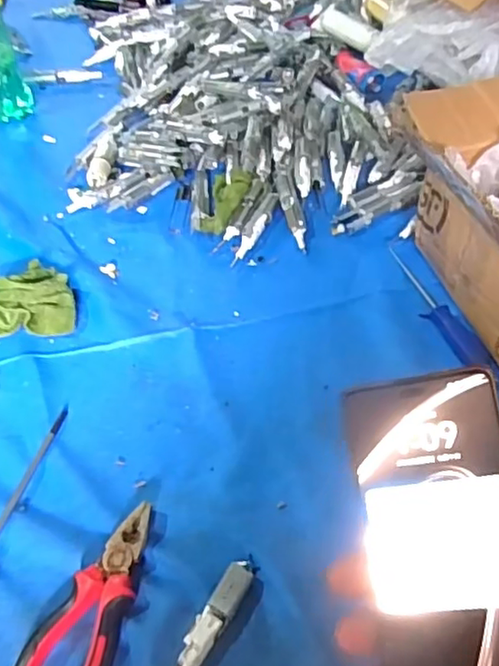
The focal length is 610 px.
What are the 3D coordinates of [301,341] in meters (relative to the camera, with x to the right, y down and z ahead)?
(0.049, 0.008, 0.577)

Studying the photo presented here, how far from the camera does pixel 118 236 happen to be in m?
0.691

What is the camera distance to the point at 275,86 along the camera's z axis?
0.831 m

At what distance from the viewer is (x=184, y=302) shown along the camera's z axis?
61.5 centimetres

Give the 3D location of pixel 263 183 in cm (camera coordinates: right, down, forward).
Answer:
(1.6, -17.3, 70.9)

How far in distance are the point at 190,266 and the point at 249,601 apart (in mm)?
350

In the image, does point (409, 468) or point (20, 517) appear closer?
point (409, 468)

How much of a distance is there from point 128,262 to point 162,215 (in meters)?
0.083

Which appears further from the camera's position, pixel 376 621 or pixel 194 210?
pixel 194 210

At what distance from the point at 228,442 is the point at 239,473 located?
3.0 centimetres

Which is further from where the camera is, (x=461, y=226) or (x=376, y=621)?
(x=461, y=226)

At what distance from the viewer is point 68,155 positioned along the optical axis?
806mm

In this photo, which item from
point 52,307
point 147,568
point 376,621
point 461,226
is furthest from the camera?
point 52,307

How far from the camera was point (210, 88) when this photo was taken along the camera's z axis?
810mm

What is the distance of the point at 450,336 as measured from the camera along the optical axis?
0.559 metres

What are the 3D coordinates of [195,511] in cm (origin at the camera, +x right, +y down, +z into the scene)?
(-4.2, 13.7, 46.8)

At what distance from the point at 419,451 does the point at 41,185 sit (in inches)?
24.25

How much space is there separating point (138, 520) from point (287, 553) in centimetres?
11.3

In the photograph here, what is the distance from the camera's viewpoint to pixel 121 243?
2.239ft

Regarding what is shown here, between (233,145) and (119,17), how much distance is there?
1.409 ft

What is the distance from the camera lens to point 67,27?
42.12 inches

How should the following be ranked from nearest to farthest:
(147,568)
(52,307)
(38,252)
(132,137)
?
(147,568) < (52,307) < (38,252) < (132,137)

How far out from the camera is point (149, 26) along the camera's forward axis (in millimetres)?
970
